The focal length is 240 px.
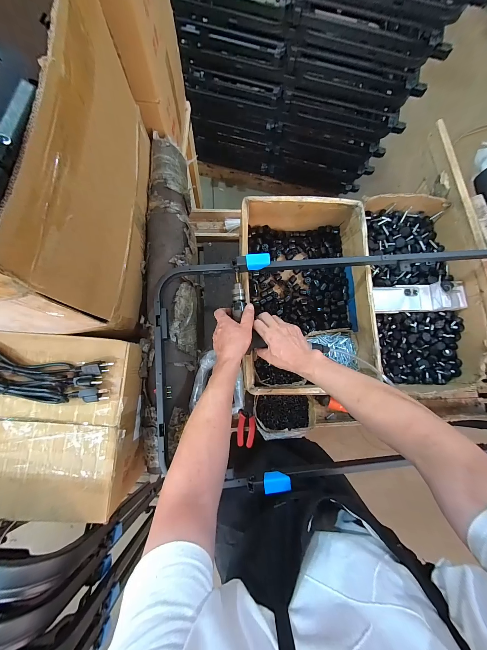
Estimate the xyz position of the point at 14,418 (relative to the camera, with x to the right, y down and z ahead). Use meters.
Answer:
(-0.450, 0.183, 0.479)

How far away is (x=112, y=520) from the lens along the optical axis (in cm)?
52.6

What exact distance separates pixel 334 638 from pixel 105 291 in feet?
1.75

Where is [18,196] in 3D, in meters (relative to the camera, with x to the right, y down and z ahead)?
(-0.235, -0.133, 0.253)

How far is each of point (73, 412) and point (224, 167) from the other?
1589 millimetres

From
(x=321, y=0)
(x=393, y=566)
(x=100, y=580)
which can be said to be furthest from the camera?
(x=321, y=0)

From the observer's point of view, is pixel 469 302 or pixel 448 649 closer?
pixel 448 649

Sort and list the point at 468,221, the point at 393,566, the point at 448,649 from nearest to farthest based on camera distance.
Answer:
the point at 448,649 < the point at 393,566 < the point at 468,221

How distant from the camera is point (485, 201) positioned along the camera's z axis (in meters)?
0.81

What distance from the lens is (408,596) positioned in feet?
0.75

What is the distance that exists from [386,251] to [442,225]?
0.20m

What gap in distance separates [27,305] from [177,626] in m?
0.39

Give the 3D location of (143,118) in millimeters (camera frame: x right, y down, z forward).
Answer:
(-250, -517, 609)

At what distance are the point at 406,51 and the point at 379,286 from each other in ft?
2.76

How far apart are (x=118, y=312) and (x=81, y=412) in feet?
0.69

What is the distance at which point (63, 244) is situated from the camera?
331 mm

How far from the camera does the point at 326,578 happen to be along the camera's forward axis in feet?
0.87

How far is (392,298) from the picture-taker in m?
0.76

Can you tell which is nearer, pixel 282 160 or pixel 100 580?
pixel 100 580

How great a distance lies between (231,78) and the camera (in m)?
1.03

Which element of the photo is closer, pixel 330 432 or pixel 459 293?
pixel 459 293

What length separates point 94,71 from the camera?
14.24 inches

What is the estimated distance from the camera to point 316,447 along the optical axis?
98.3 cm
